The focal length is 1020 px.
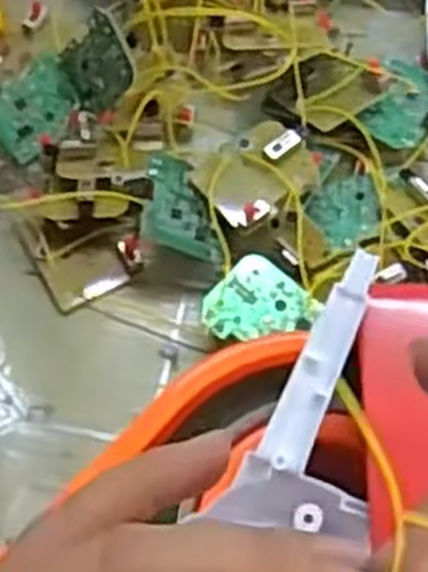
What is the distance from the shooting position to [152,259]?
1.258ft

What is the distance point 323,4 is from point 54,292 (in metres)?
0.171

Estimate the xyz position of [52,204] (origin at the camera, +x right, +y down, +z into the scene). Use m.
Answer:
(-0.060, -0.030, 0.378)

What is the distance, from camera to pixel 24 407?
363mm

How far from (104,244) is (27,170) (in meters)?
0.049

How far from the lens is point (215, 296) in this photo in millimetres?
364

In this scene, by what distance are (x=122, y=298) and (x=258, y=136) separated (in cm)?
8.1

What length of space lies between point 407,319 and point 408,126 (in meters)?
0.140

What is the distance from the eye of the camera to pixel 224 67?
401 mm

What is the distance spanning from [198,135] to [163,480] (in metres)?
0.215

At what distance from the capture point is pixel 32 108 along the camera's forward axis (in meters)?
0.408

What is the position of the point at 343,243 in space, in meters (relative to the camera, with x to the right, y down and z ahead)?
(0.048, -0.016, 0.378)

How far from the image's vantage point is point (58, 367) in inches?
14.57

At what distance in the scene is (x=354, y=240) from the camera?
0.380 m

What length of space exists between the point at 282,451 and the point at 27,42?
239 millimetres

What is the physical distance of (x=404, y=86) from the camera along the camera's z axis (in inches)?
15.91

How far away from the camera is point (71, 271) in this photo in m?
0.382

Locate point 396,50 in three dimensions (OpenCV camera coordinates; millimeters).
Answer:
(79, -102, 431)
